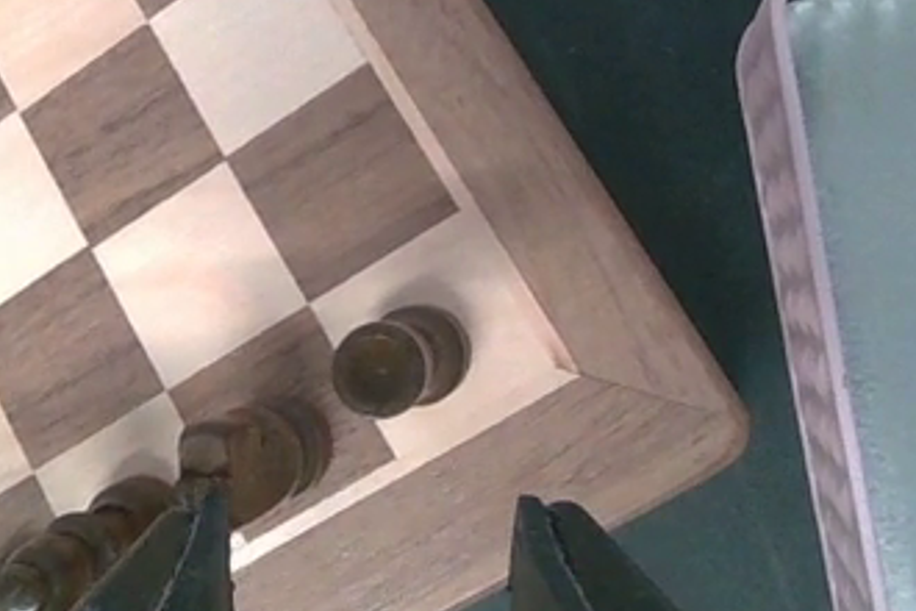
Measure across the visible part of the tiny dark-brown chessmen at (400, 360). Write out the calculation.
Physical size: about 1.3 cm
Edge pixels: (381, 316), (419, 403)
Size in pixels = sqrt((419 - 381)^2 + (403 - 316)^2) = 95 px
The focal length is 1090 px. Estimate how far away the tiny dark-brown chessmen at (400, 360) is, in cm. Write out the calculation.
Distance from the camera = focal length * physical size / size in pixels = 1090 * 1.3 / 95 = 14.9 cm
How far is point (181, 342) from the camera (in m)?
0.19
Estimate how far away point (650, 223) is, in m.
0.20
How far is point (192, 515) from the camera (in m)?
0.09
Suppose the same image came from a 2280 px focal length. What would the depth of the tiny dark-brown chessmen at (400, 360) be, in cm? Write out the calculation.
Distance from the camera = focal length * physical size / size in pixels = 2280 * 1.3 / 95 = 31.2 cm
